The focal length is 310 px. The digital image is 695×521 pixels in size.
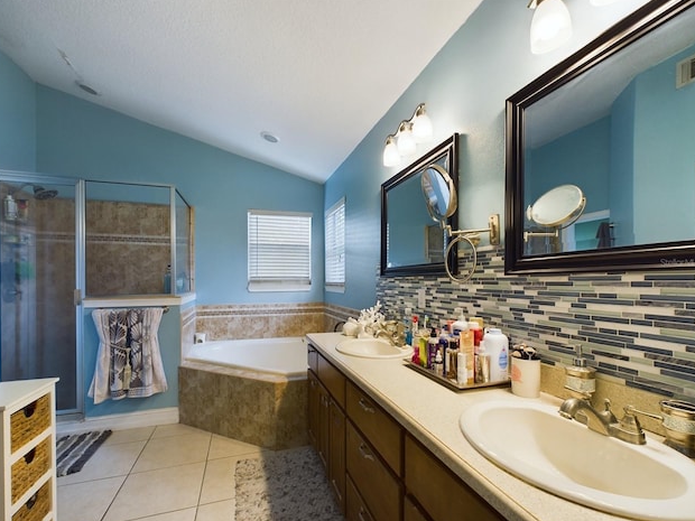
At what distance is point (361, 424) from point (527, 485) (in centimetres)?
72

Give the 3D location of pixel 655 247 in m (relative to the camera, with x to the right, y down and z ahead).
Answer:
(0.73, -0.03, 0.74)

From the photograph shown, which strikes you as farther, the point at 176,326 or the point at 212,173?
the point at 212,173

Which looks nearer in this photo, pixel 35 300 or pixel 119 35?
pixel 119 35

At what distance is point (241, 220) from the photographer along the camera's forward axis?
141 inches

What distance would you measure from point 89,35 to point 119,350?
229 centimetres

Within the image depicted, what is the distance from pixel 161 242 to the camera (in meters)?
3.19

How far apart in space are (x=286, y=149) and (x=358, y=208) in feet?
3.48

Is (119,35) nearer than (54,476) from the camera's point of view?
No

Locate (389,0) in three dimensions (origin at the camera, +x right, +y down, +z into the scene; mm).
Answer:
(188, -1167, 1383)

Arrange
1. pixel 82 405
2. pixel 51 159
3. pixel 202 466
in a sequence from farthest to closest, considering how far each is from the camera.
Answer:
pixel 51 159 → pixel 82 405 → pixel 202 466

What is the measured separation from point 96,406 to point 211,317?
3.98 ft

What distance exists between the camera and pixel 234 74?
2116mm

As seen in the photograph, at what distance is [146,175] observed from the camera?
3.32 meters

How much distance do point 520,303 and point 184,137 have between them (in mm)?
3713

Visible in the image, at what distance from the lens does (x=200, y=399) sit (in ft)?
8.18

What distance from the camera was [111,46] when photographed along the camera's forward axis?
217cm

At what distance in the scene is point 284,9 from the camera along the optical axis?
5.01 ft

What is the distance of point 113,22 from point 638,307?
2.97 m

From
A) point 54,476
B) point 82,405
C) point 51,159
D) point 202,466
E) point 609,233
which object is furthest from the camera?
point 51,159

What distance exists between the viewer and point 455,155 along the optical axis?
1.47 metres

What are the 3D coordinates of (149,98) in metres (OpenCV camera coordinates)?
(-1.79, -1.47, 2.77)

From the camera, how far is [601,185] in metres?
0.86
